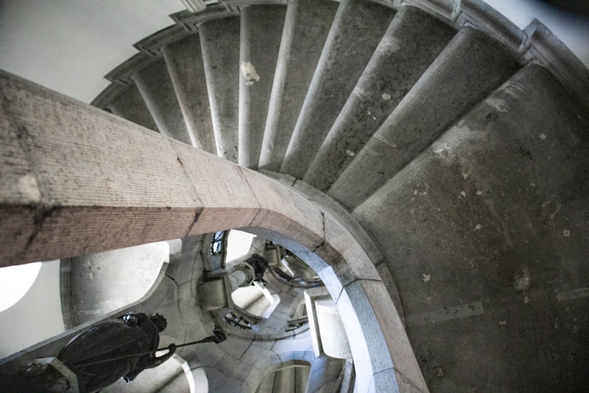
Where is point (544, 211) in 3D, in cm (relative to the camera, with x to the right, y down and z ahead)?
(198, 12, 220)

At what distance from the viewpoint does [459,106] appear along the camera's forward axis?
2.33 m

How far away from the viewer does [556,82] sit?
6.79 ft

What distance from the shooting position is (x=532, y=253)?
2.23m

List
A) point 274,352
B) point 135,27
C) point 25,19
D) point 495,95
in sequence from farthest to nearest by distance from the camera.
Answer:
point 274,352
point 135,27
point 25,19
point 495,95

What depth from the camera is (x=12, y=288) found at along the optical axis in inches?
156

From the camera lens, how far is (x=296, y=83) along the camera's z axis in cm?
289

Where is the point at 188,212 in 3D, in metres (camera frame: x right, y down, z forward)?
(-0.41, 0.06, 1.08)

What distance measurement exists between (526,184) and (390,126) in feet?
3.78

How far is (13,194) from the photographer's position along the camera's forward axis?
23.8 inches

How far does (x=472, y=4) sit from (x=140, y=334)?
4.22m

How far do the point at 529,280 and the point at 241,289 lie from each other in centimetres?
1041

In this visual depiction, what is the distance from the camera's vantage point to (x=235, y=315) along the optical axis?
224 inches

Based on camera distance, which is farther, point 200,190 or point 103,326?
point 103,326

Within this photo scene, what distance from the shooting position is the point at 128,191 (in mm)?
876

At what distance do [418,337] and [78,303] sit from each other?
203 inches

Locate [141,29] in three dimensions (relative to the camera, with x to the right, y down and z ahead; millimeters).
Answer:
(-1728, -1891, 3148)

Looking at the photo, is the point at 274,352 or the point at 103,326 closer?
the point at 103,326

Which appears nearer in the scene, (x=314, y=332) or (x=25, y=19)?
(x=25, y=19)

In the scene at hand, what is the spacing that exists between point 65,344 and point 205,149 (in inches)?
94.9

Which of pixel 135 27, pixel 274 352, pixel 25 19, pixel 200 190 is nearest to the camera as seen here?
pixel 200 190

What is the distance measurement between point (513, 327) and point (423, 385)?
942 mm

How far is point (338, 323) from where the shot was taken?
3.33 metres
